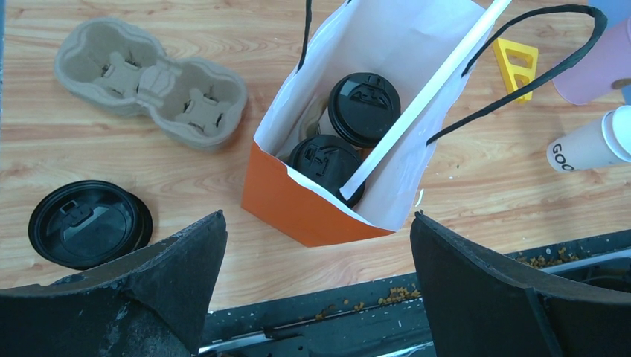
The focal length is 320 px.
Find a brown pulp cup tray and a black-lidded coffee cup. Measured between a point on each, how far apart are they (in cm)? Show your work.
Brown pulp cup tray: pixel (117, 71), depth ≈ 41.3 cm
Black-lidded coffee cup: pixel (362, 113), depth ≈ 35.9 cm
Difference across the image ≈ 31.8 cm
Depth difference = 41.3 - 35.9 = 5.4 cm
Total distance = √(difference across the image² + depth difference²) = √(31.8² + 5.4²) = 32.3 cm
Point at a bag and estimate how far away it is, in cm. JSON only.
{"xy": [413, 41], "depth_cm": 31.9}
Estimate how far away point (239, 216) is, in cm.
43.9
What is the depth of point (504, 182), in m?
0.56
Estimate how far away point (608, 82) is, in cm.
57.9
